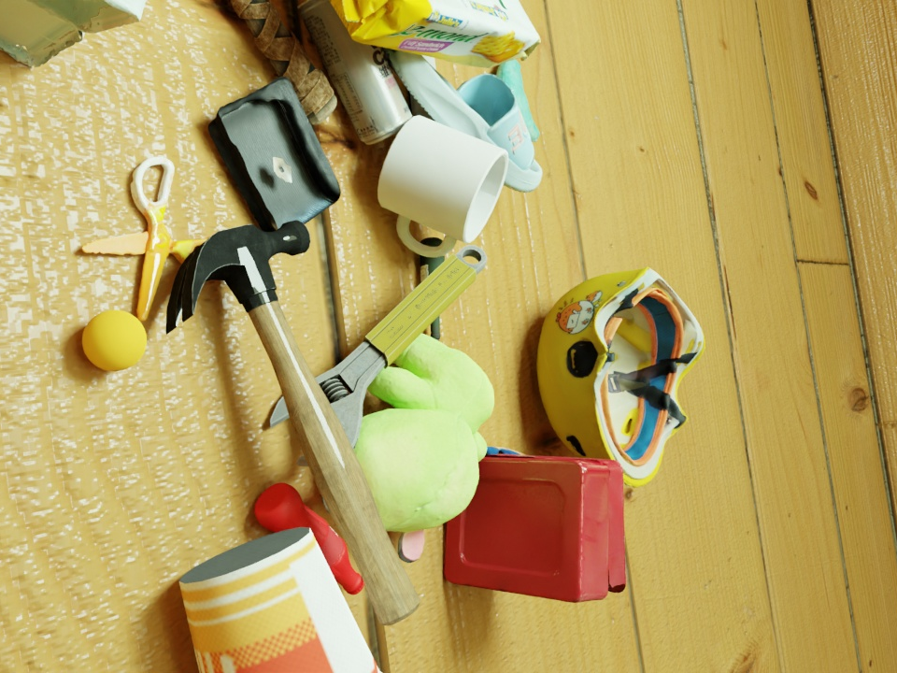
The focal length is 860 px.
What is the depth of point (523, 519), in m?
0.75
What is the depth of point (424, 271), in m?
0.83
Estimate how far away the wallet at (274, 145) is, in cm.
70.1
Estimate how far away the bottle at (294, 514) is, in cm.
67.2
